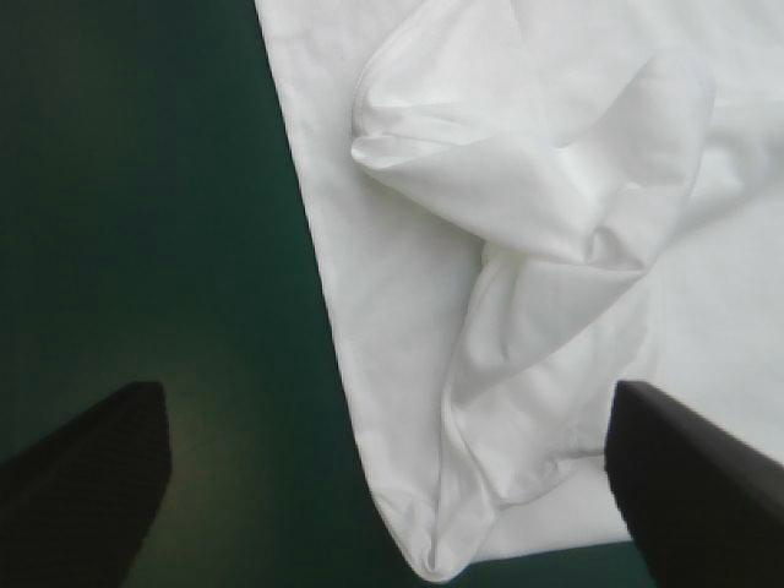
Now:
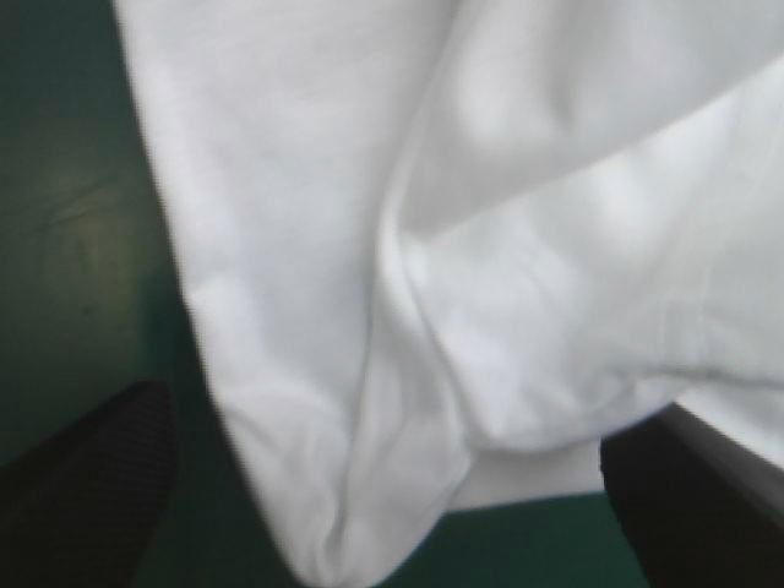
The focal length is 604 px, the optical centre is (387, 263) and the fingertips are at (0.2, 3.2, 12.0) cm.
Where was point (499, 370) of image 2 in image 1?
[503, 467]
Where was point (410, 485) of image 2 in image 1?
[466, 526]
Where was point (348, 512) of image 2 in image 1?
[437, 541]
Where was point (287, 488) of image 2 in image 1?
[407, 528]
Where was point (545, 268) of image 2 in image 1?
[520, 418]
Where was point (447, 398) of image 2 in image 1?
[480, 482]
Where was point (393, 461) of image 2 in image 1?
[458, 514]
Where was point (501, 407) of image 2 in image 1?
[505, 483]
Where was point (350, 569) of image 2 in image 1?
[441, 568]
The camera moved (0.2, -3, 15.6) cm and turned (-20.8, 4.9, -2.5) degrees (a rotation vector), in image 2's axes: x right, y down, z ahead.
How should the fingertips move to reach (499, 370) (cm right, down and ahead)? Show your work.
In image 1: (503, 467)
Lens distortion: small
With the camera's turn undone = (503, 467) rotated by (20.8, -4.9, 2.5) degrees = (441, 243)
Parallax in y = 243 - 370 = -127 px
Pixels from centre = 243 - 263 = -20 px
Depth = (focal length · move down - pixels from centre · move ahead) / parallax = (604 · (-3) - (-20) · 15.6) / (-127) = (-1812 - (-312)) / (-127) = -1500 / (-127) = 11.8 cm
Right of the camera = (x - centre x) · depth / focal length = (499 - 387) · 11.8 / 604 = 2.2 cm
Down from the camera = (y - centre y) · depth / focal length = (370 - 263) · 11.8 / 604 = 2.1 cm
From the fingertips = (right, down, depth) - fingertips = (2.2, 2.1, 11.8) - (0.2, 3.2, 12.0) = (2.0, -1.1, -0.2) cm
Between the fingers? maybe
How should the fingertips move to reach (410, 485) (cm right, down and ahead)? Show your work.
In image 1: (466, 526)
Lens distortion: small
With the camera's turn undone = (466, 526) rotated by (20.8, -4.9, 2.5) degrees = (403, 293)
Parallax in y = 293 - 485 = -192 px
Pixels from centre = 293 - 263 = 30 px
Depth = (focal length · move down - pixels from centre · move ahead) / parallax = (604 · (-3) - 30 · 15.6) / (-192) = (-1812 - 468) / (-192) = -2280 / (-192) = 11.9 cm
Right of the camera = (x - centre x) · depth / focal length = (410 - 387) · 11.9 / 604 = 0.5 cm
Down from the camera = (y - centre y) · depth / focal length = (485 - 263) · 11.9 / 604 = 4.4 cm
From the fingertips = (right, down, depth) - fingertips = (0.5, 4.4, 11.9) - (0.2, 3.2, 12.0) = (0.3, 1.2, -0.1) cm
Between the fingers? maybe
